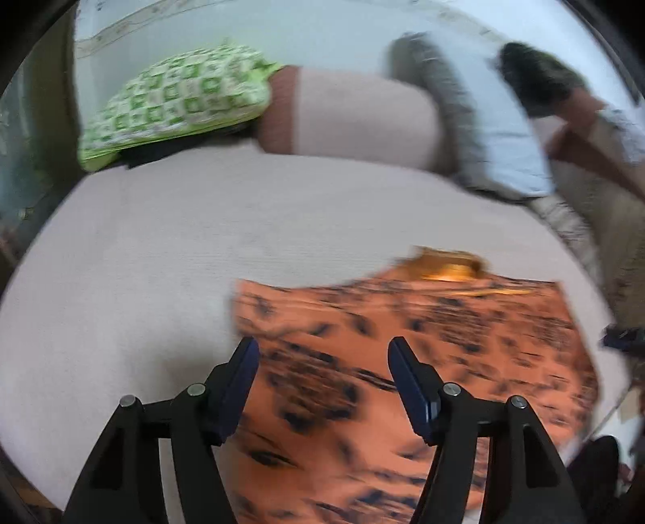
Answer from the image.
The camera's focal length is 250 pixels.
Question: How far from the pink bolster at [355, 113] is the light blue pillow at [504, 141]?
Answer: 379 mm.

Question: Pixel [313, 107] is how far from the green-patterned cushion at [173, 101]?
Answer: 310 mm.

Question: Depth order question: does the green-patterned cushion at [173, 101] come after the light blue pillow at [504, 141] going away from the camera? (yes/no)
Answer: No.

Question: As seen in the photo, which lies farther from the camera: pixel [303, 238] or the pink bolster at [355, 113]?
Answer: The pink bolster at [355, 113].

